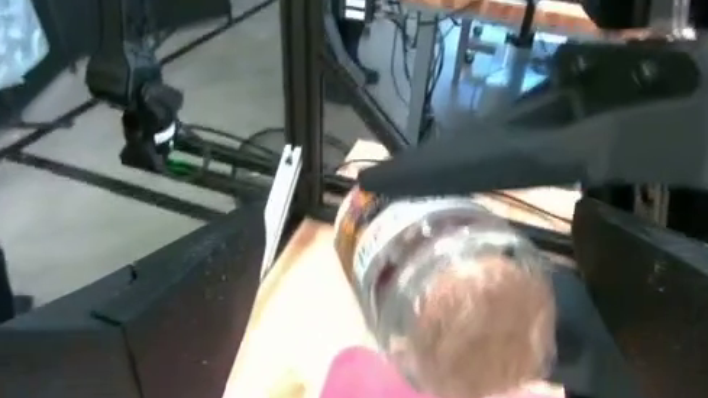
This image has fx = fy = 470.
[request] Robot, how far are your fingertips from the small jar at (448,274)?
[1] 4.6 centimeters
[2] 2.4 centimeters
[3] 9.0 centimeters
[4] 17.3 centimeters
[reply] [2]
